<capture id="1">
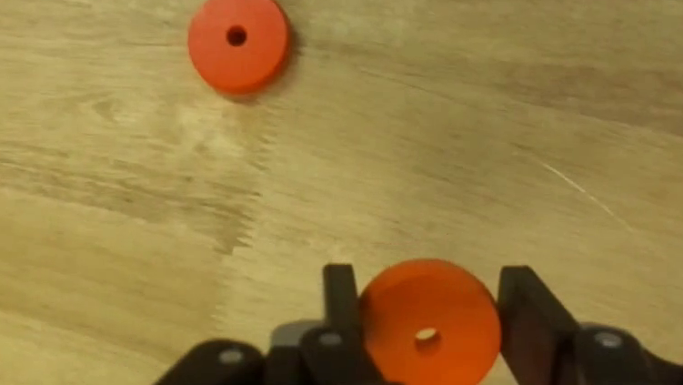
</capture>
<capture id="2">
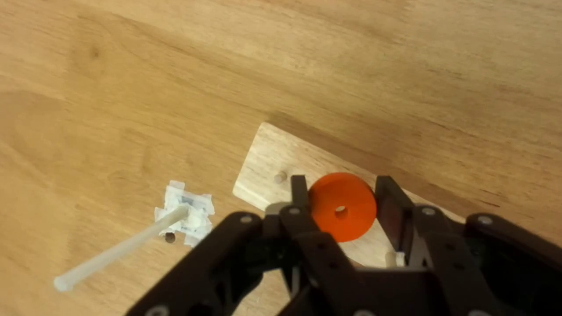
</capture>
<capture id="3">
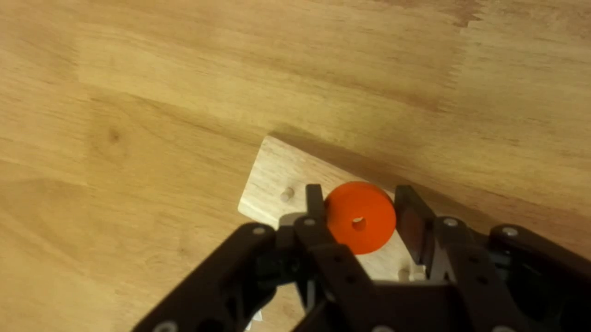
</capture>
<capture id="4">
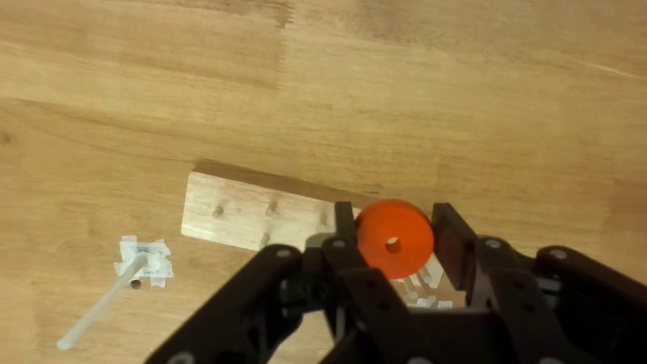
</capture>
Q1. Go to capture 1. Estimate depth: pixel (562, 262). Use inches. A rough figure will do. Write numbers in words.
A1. nine inches

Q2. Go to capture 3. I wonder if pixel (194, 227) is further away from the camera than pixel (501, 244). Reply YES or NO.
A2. YES

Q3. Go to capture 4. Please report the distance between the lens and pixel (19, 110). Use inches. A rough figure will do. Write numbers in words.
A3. eleven inches

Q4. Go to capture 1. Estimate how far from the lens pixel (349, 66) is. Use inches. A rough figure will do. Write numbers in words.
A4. ten inches

